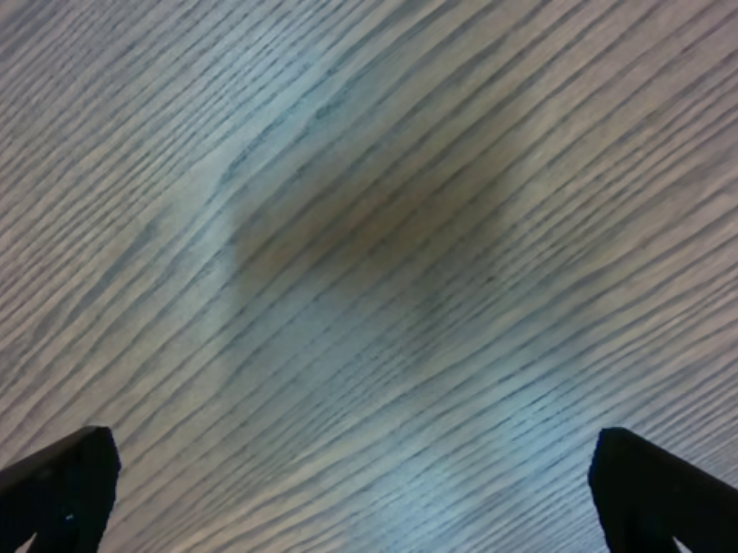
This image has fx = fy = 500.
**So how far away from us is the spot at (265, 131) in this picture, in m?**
0.190

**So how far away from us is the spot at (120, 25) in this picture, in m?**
0.178

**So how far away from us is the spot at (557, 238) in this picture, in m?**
0.204

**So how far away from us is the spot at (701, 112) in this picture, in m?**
0.195

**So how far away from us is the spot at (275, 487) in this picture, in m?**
0.228

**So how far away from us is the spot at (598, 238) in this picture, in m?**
0.205

